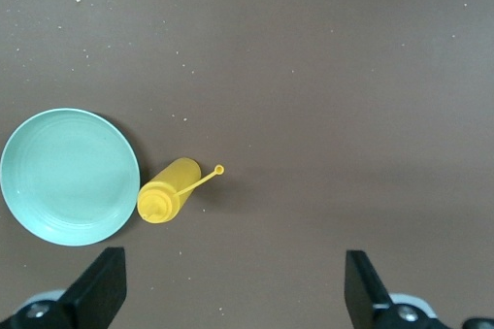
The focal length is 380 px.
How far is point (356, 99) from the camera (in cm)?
53.8
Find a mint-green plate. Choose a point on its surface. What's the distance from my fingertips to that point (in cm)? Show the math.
Where the fingertips would meet: at (238, 258), depth ≈ 16.4 cm
Mint-green plate: at (70, 174), depth ≈ 54.6 cm
Forward = object depth - fingertip depth = 54.6 - 16.4 = 38.2 cm
Right of the fingertips ≈ -27.2 cm
Down from the fingertips ≈ 1.6 cm
Distance = √(forward² + right² + down²) = √(38.2² + (-27.2)² + 1.6²) = 46.9 cm
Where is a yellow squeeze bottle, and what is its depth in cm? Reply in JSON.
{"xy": [165, 193], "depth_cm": 40.2}
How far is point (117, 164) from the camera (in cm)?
54.2
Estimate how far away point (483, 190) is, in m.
0.552
